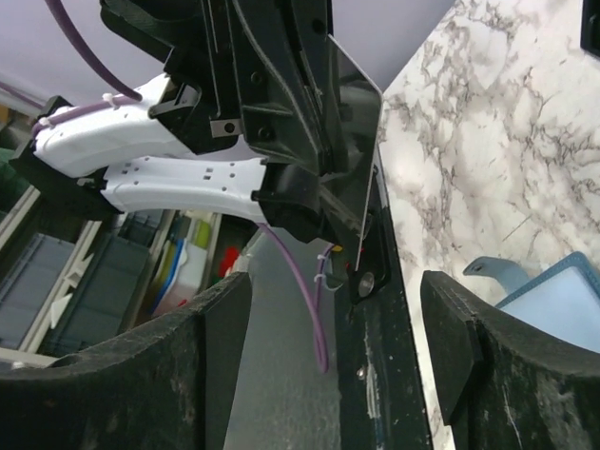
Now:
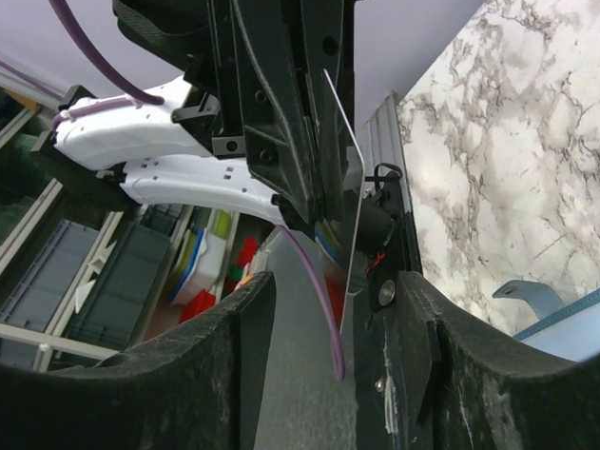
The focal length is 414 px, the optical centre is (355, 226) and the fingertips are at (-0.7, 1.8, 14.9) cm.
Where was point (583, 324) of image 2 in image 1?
[545, 294]
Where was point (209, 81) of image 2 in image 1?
[190, 72]
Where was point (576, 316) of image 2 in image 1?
[539, 287]
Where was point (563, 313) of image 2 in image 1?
[528, 286]
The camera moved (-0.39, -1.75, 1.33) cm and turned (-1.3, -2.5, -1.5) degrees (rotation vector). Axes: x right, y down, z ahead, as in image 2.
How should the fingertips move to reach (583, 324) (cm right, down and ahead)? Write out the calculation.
In image 1: (545, 294)
Lens distortion: small
Without the rotation = (545, 294) rotated by (1.3, 2.5, 1.5) degrees = (565, 291)
Disparity in y = 291 - 324 = -33 px
Pixels from centre = 291 - 226 = 65 px
Depth = (focal length · move down - pixels from centre · move ahead) / disparity = (414 · (-1.75) - 65 · 1.33) / (-33) = (-724.5 - 86.45) / (-33) = -810.95 / (-33) = 24.6 cm
Right of the camera = (x - centre x) · depth / focal length = (583 - 355) · 24.6 / 414 = 13.5 cm
Down from the camera = (y - centre y) · depth / focal length = (324 - 226) · 24.6 / 414 = 5.8 cm
From the fingertips = (right, down, depth) - fingertips = (13.5, 5.8, 24.6) - (-0.7, 1.8, 14.9) = (14.2, 4.0, 9.7) cm
Would closing now pinch that exact spot? no
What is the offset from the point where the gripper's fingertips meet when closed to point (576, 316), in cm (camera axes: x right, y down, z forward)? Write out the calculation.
In image 1: (539, 287)
Lens distortion: small
Without the rotation = (539, 287) rotated by (1.3, 2.5, 1.5) degrees = (559, 284)
Disparity in y = 284 - 316 = -32 px
Pixels from centre = 284 - 226 = 58 px
Depth = (focal length · move down - pixels from centre · move ahead) / disparity = (414 · (-1.75) - 58 · 1.33) / (-32) = (-724.5 - 77.14) / (-32) = -801.64 / (-32) = 25.1 cm
Right of the camera ≈ 13.6 cm
Down from the camera ≈ 5.5 cm
From the fingertips = (right, down, depth) - fingertips = (13.6, 5.5, 25.1) - (-0.7, 1.8, 14.9) = (14.3, 3.7, 10.2) cm
Would closing now pinch that exact spot? no
